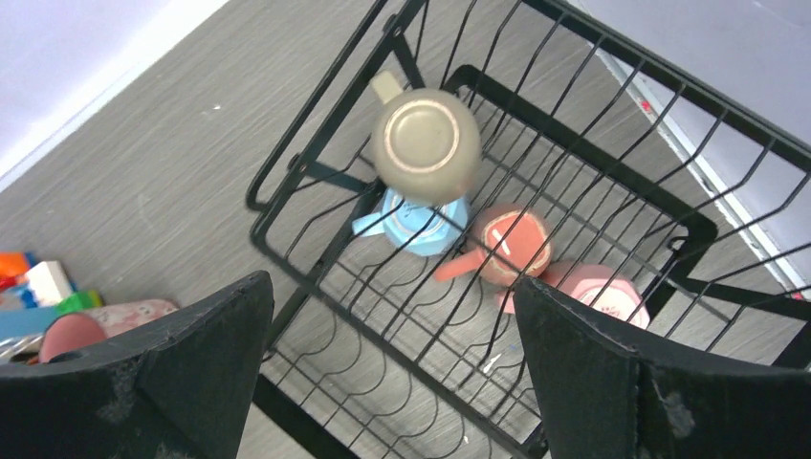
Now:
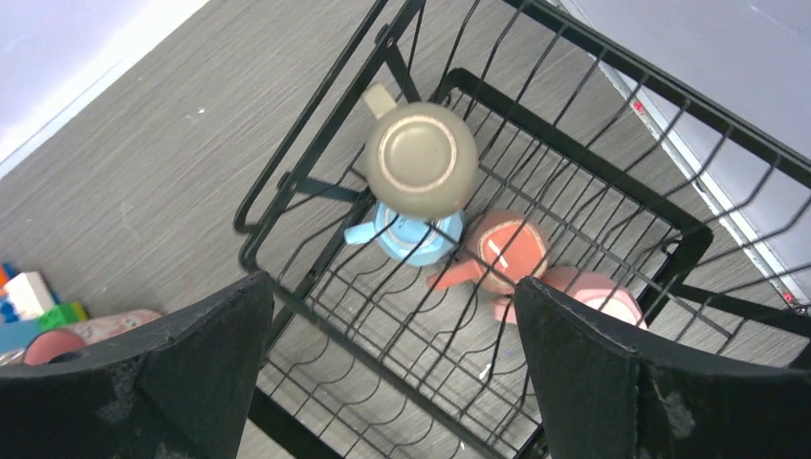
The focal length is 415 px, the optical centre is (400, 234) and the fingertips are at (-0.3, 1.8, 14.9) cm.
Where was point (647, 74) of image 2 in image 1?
[644, 59]
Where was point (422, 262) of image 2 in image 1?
[428, 252]
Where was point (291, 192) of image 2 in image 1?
[300, 174]
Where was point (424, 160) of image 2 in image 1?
[428, 141]
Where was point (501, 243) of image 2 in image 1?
[504, 230]
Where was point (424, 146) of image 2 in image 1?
[428, 129]
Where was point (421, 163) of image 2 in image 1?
[425, 145]
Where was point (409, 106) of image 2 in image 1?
[414, 91]
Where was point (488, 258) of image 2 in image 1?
[491, 244]
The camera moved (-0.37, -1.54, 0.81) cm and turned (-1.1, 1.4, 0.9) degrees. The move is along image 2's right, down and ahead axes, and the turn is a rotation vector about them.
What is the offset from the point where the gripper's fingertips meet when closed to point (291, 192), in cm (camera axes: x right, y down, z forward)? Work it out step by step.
In image 1: (300, 174)
Lens distortion: small
With the camera's turn undone = (300, 174) rotated by (1.1, -1.4, -0.9) degrees = (288, 167)
Disparity in y = 167 - 192 = -25 px
Pixels from centre = 167 - 234 = -67 px
Depth = (focal length × move down - pixels from centre × move ahead) / disparity = (415 × (-1.54) - (-67) × 0.81) / (-25) = (-639.1 - (-54.27)) / (-25) = -584.83 / (-25) = 23.4 cm
Right of the camera = (x - centre x) × depth / focal length = (291 - 400) × 23.4 / 415 = -6.1 cm
Down from the camera = (y - centre y) × depth / focal length = (192 - 234) × 23.4 / 415 = -2.4 cm
Offset = (right, down, depth) - fingertips = (-6.1, -2.4, 23.4) - (-0.3, 1.8, 14.9) = (-5.8, -4.2, 8.5) cm
Between the fingers? no
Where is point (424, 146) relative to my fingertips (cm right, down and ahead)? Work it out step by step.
In image 1: (428, 129)
Lens distortion: small
With the camera's turn undone = (428, 129) rotated by (1.1, -1.4, -0.9) degrees = (416, 120)
Disparity in y = 120 - 146 = -26 px
Pixels from centre = 120 - 234 = -114 px
Depth = (focal length × move down - pixels from centre × move ahead) / disparity = (415 × (-1.54) - (-114) × 0.81) / (-26) = (-639.1 - (-92.34)) / (-26) = -546.76 / (-26) = 21.0 cm
Right of the camera = (x - centre x) × depth / focal length = (424 - 400) × 21.0 / 415 = 1.2 cm
Down from the camera = (y - centre y) × depth / focal length = (146 - 234) × 21.0 / 415 = -4.5 cm
Offset = (right, down, depth) - fingertips = (1.2, -4.5, 21.0) - (-0.3, 1.8, 14.9) = (1.5, -6.3, 6.1) cm
Between the fingers? no
